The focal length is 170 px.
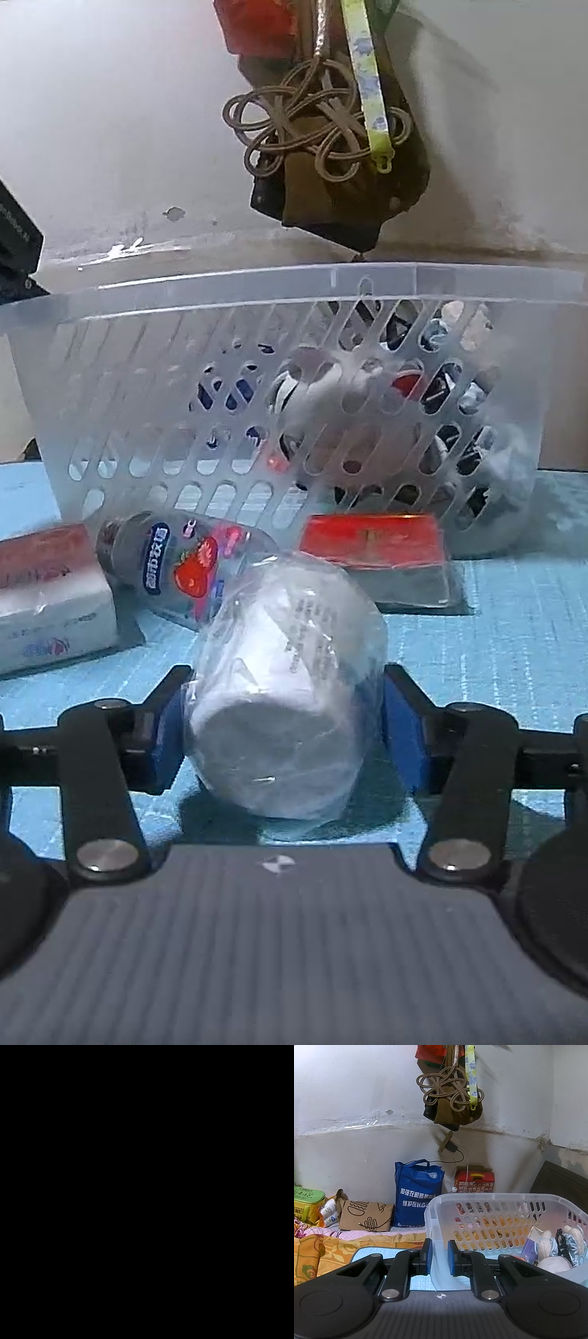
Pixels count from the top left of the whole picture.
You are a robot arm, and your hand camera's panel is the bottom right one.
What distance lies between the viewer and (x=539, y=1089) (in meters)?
0.909

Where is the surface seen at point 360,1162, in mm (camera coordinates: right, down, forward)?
(-432, -168, 826)

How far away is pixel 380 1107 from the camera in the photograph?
2.467 ft

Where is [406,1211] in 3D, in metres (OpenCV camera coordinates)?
(-0.181, 0.098, 0.856)

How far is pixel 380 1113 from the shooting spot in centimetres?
76.6

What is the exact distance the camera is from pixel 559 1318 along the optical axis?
0.034 metres

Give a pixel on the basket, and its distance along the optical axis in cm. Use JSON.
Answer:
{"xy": [508, 1197], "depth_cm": 26.4}

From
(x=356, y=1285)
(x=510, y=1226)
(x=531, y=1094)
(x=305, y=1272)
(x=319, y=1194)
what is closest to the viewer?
(x=356, y=1285)

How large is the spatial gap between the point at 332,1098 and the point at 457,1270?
38.30 inches

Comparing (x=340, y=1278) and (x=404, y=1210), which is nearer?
(x=340, y=1278)

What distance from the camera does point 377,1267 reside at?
0.250 ft

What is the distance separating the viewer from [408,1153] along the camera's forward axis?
88.7 centimetres

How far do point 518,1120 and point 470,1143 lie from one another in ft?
1.295

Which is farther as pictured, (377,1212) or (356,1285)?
(377,1212)

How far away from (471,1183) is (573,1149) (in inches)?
30.92

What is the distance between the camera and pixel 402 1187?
82.9cm

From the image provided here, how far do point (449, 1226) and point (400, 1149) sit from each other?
0.704 m

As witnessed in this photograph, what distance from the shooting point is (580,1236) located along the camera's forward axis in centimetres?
19.0
